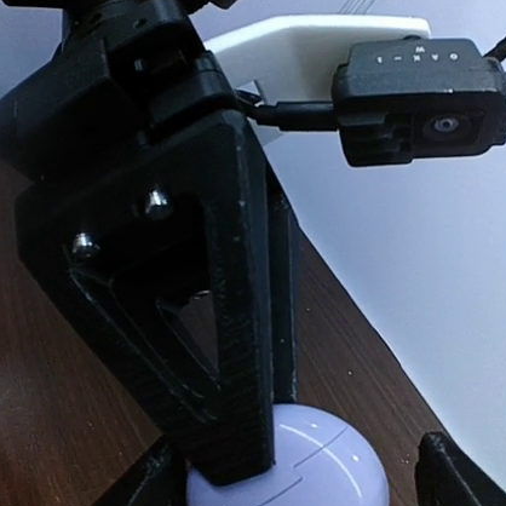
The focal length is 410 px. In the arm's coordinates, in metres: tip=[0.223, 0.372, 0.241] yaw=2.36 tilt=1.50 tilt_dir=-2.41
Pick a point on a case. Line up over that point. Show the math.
Case: at (314, 489)
Spot straight below the gripper: (301, 458)
Gap right in the picture ≈ -0.003 m
Gap up in the picture ≈ -0.014 m
Picture right, in the arm's axes = (cos(yaw), sin(yaw)) = (cos(2.36), sin(2.36)) = (-0.710, 0.704)
Picture up, in the arm's axes = (-sin(yaw), cos(yaw)) = (-0.704, -0.710)
Move = gap right × picture right + gap up × picture up = -0.003 × (-0.710, 0.704) + (-0.014) × (-0.704, -0.710) = (0.012, 0.008) m
Goal = tip + move = (0.223, 0.372) + (0.012, 0.008) = (0.235, 0.380) m
Distance to move = √(0.012² + 0.008²) = 0.014 m
Already lined up (within 0.02 m)? 0.014 < 0.02, so yes
